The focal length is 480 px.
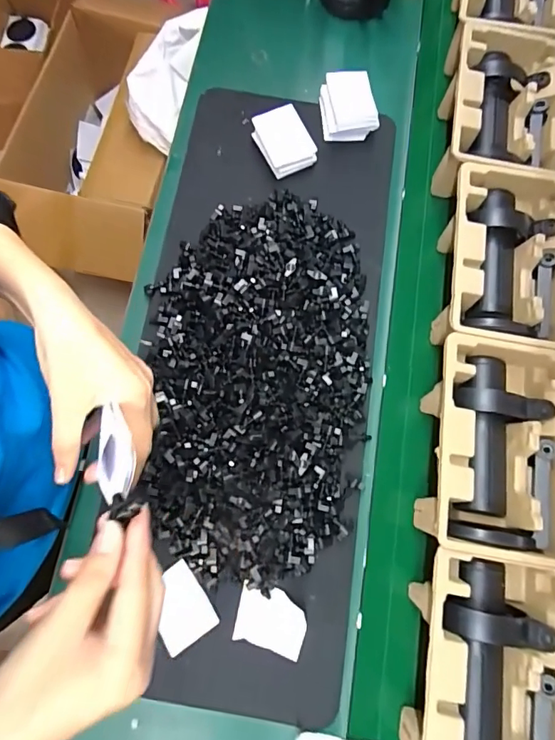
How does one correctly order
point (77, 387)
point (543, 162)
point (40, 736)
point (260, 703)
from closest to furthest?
point (40, 736) → point (77, 387) → point (260, 703) → point (543, 162)

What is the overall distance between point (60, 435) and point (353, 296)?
16.78 inches

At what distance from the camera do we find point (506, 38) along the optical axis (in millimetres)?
645

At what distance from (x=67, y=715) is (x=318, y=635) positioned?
37.4 cm

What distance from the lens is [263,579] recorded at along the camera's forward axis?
0.552m

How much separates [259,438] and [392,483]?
9.46 inches

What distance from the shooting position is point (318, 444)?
1.917ft

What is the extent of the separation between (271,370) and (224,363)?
0.194ft

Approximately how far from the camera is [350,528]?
1.940ft

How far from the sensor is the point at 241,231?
2.031 feet

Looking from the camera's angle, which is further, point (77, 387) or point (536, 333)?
point (536, 333)

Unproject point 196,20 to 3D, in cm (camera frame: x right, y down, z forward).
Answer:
(-18.3, -79.8, 101.5)

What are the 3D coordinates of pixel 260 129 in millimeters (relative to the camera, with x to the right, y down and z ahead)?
(-25, -348, 661)

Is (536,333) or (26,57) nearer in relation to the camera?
(536,333)

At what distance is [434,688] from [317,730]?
0.158 metres

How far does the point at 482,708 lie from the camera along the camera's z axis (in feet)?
1.683

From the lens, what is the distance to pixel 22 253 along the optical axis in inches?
12.75

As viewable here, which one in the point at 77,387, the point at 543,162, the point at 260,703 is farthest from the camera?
the point at 543,162

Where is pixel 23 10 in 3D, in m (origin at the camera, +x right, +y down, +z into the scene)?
(-0.849, -1.206, 1.469)

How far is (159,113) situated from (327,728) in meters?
1.133

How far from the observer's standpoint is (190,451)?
564mm

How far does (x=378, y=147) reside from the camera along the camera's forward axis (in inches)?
28.12

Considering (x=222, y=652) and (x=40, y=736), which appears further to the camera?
(x=222, y=652)
